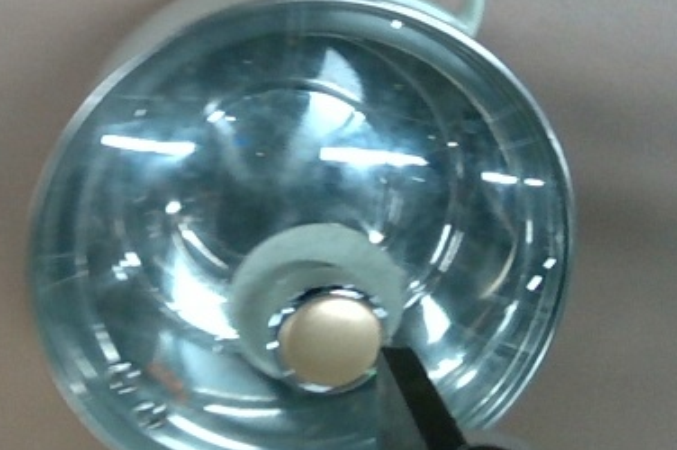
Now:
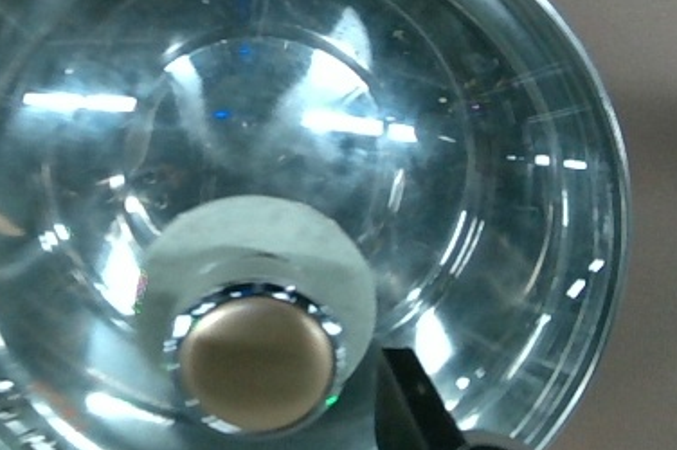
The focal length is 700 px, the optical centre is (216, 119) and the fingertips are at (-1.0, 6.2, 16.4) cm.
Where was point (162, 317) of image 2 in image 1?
[255, 313]
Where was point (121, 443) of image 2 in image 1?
[211, 408]
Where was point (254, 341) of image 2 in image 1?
[331, 325]
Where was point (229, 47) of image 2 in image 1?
[262, 98]
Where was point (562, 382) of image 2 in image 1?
[523, 360]
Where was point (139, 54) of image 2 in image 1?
[191, 108]
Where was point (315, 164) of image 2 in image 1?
[332, 189]
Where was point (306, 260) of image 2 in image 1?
[357, 267]
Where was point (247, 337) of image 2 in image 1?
[326, 323]
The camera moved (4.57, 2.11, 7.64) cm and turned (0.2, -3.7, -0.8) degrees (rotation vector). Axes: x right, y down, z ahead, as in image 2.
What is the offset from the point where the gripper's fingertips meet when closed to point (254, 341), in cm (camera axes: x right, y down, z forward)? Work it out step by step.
Same point in image 1: (331, 325)
Lens distortion: small
Corrected for the turn = (331, 325) rotated by (-0.2, 3.7, 0.8) degrees = (375, 332)
Parallax in x = 375 - 254 = 121 px
Pixels from centre = 375 - 216 = 159 px
Depth = (focal length * move right - pixels from centre * move ahead) / parallax = (700 * 4.57 - 159 * 7.64) / 121 = (3199 - 1214.76) / 121 = 1984.24 / 121 = 16.4 cm
Right of the camera = (x - centre x) * depth / focal length = (254 - 216) * 16.4 / 700 = 0.9 cm
Down from the camera = (y - centre y) * depth / focal length = (341 - 119) * 16.4 / 700 = 5.2 cm
From the fingertips = (right, down, depth) - fingertips = (0.9, 5.2, 16.4) - (-1.0, 6.2, 16.4) = (1.9, -1.0, 0.0) cm
Between the fingers? yes
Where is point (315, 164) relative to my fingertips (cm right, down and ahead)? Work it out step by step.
Same point in image 1: (332, 189)
Lens distortion: small
Corrected for the turn = (332, 189) rotated by (-0.2, 3.7, 0.8) degrees = (378, 194)
Parallax in x = 378 - 315 = 63 px
Pixels from centre = 378 - 216 = 162 px
Depth = (focal length * move right - pixels from centre * move ahead) / parallax = (700 * 4.57 - 162 * 7.64) / 63 = (3199 - 1237.68) / 63 = 1961.32 / 63 = 31.1 cm
Right of the camera = (x - centre x) * depth / focal length = (315 - 216) * 31.1 / 700 = 4.4 cm
Down from the camera = (y - centre y) * depth / focal length = (164 - 119) * 31.1 / 700 = 2.0 cm
From the fingertips = (right, down, depth) - fingertips = (4.4, 2.0, 31.1) - (-1.0, 6.2, 16.4) = (5.4, -4.2, 14.7) cm
Between the fingers? no
